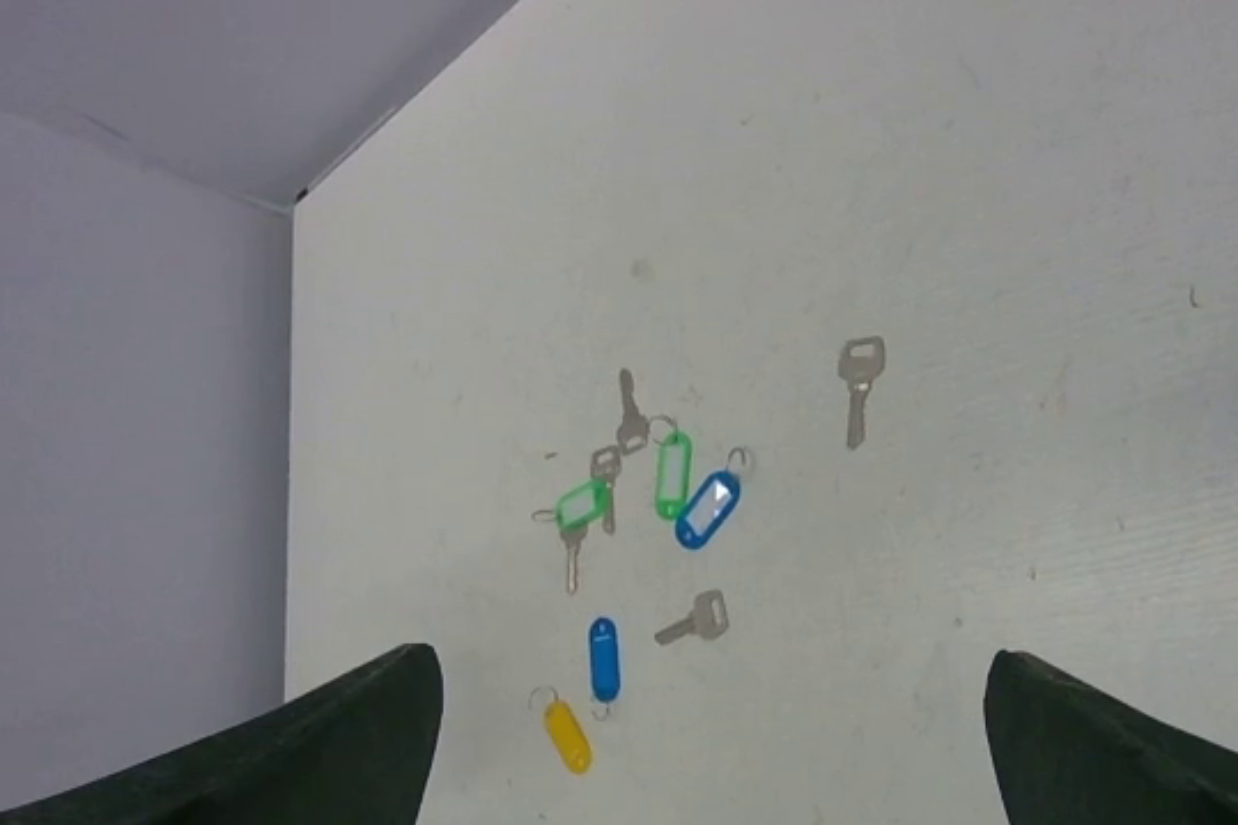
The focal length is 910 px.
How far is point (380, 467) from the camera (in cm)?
73.0
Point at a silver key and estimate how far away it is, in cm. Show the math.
Position in the image: (864, 357)
Opposite edges: (862, 338), (862, 442)
Size in pixels = 442 - 338 = 104 px
Physical size ≈ 5.0 cm
Distance = focal length * physical size / size in pixels = 910 * 5.0 / 104 = 43.8 cm
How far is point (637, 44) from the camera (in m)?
0.56
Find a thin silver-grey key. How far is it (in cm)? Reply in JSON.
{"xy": [605, 460], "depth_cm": 54.2}
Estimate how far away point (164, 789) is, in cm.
8.3
